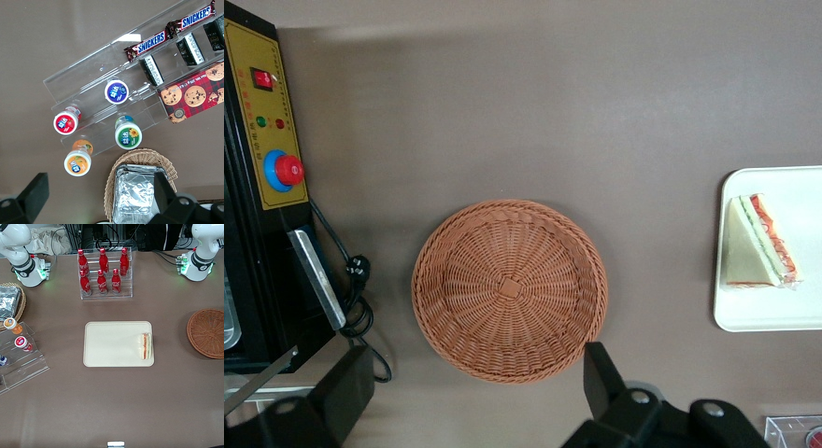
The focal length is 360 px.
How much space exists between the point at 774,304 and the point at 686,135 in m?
0.31

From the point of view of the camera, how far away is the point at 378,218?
1.891ft

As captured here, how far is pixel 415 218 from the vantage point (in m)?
0.57

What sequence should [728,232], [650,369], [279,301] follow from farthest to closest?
[650,369]
[728,232]
[279,301]

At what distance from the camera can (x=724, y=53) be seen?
51.5 centimetres

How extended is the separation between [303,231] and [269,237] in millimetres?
39

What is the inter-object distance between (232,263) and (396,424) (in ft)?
1.30

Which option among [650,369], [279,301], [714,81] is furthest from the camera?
[650,369]

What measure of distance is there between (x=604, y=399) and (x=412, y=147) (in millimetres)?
511

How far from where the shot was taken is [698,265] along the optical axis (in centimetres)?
57.8

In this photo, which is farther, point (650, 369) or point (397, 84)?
point (650, 369)

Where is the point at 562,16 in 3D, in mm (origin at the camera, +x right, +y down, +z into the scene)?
(53, -302, 511)

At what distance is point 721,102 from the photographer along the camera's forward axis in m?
0.53

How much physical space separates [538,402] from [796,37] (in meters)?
0.69

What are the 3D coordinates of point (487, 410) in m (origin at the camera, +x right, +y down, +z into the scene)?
(-0.069, 0.325, 0.642)

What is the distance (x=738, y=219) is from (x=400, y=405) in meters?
0.65

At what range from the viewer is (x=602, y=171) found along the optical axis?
1.811 ft

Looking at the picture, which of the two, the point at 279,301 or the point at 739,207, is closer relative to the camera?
the point at 279,301

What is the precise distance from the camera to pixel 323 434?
0.08m

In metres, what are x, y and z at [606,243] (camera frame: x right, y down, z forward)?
(0.127, 0.023, 0.574)

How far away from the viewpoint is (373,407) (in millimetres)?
647

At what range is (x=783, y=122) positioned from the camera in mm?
531
